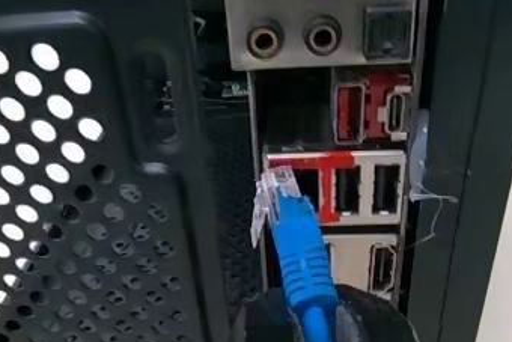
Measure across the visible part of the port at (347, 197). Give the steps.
Physical size: about 1.1 cm
Edge pixels: (347, 169), (347, 213)
Size in the image = 213 - 169 = 44 px
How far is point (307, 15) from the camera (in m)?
0.111
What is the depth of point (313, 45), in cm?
11.3
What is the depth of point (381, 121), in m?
0.125
